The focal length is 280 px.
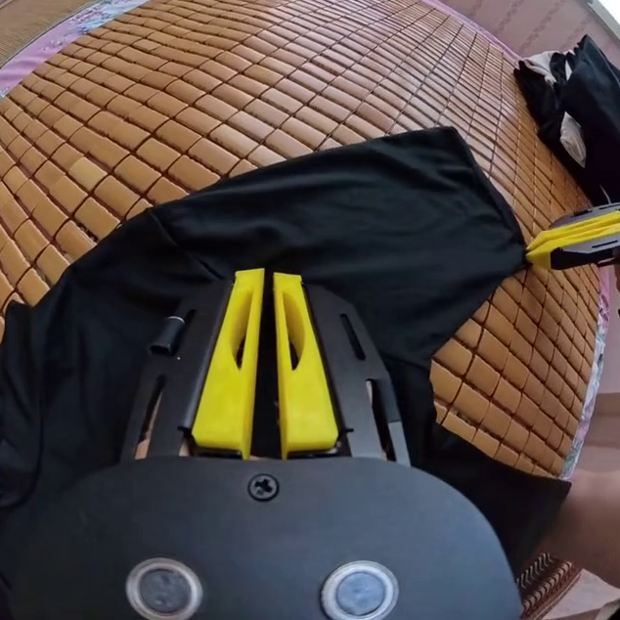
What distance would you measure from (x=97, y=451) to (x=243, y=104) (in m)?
0.34

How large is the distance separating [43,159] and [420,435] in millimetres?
433

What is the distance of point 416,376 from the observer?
212mm

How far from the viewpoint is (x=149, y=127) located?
0.19 m

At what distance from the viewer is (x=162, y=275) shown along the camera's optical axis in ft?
0.60

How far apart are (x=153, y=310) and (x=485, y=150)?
1.410 ft

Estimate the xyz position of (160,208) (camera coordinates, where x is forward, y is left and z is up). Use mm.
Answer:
(183, 115, 77)

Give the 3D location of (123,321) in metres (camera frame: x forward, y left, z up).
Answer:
(0.172, 0.134, -0.012)

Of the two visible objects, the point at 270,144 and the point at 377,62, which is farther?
the point at 377,62

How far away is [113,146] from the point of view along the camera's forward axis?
0.18 metres

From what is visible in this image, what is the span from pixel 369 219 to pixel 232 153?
13.5 cm

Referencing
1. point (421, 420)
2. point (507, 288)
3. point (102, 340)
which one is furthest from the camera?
point (507, 288)

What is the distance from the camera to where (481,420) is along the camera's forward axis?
22.5 cm

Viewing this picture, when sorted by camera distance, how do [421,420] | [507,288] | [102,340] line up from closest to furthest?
[102,340], [421,420], [507,288]

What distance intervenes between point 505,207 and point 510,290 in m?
0.10

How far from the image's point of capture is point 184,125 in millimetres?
203

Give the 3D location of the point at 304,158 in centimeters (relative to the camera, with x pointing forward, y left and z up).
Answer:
(21.8, 0.2, 13.2)

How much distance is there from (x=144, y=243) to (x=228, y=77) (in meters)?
0.21

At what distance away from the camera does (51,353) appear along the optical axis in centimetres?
15.0

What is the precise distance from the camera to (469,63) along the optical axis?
362mm

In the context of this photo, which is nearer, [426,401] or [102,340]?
[102,340]

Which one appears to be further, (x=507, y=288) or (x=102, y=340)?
(x=507, y=288)

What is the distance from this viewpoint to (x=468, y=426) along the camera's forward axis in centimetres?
22.1
